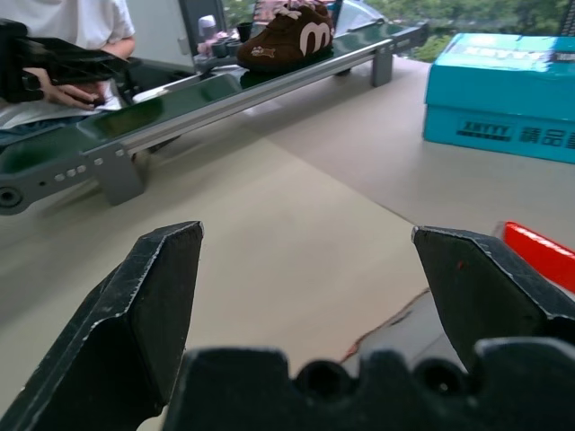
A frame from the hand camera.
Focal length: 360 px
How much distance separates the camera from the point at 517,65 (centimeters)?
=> 34.5 centimeters
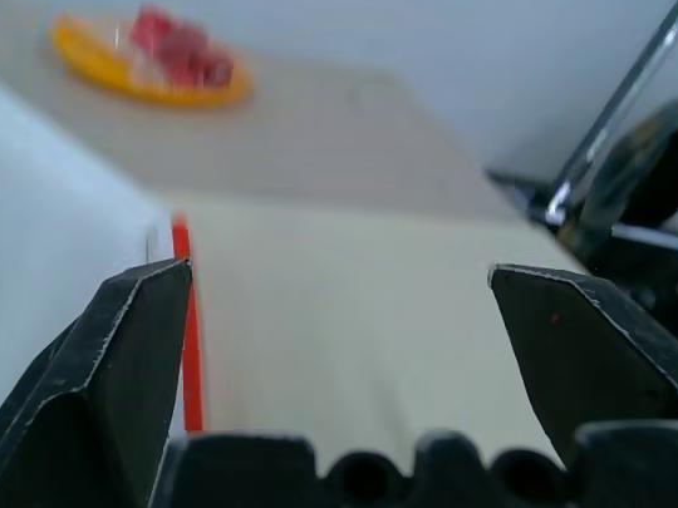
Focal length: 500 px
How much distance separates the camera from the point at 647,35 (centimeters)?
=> 90.5 centimeters
